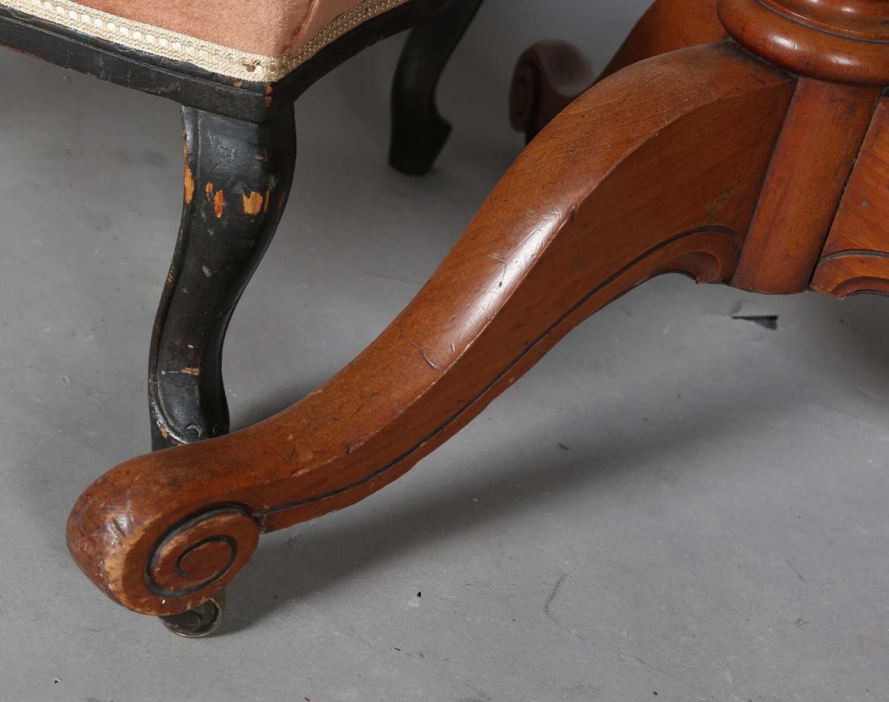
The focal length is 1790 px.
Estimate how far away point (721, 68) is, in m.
1.14
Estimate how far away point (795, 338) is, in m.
1.60
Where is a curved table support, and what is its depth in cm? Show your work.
Location: (462, 320)
Edges: (105, 592), (793, 80)
Size in the image = √((793 − 105)² + (592 − 80)²) = 858 px
Actual size ≈ 53.5 cm
Distance from the camera = focal length × actual size / size in the image = 1790 × 53.5 / 858 = 111.6 cm
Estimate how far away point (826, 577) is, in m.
1.31
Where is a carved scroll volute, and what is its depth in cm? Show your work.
Location: (156, 547)
Edges: (67, 531), (247, 561)
Size in the image = √((247 − 67)² + (561 − 531)²) = 182 px
Actual size ≈ 10.7 cm
Distance from the camera = focal length × actual size / size in the image = 1790 × 10.7 / 182 = 105.2 cm
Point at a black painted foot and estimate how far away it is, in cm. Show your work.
Location: (213, 264)
Edges: (170, 445), (247, 122)
Size in the image = √((247 − 170)² + (445 − 122)²) = 332 px
Actual size ≈ 21.4 cm
Distance from the camera = focal length × actual size / size in the image = 1790 × 21.4 / 332 = 115.4 cm
